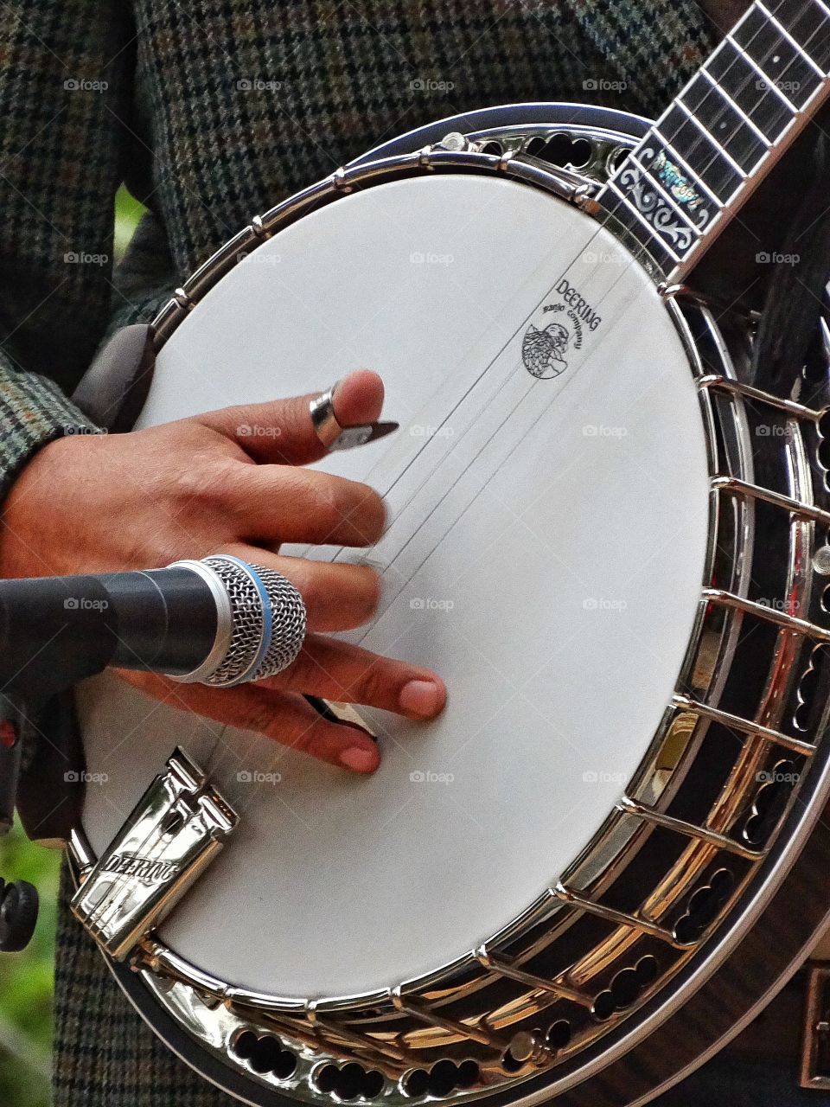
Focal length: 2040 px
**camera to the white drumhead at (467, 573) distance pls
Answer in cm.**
around 71.1cm

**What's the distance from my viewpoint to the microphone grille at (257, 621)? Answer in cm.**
around 61.9cm

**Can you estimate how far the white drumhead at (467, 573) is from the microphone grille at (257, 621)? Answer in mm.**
around 114mm

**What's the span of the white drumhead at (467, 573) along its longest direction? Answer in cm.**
around 28.6cm

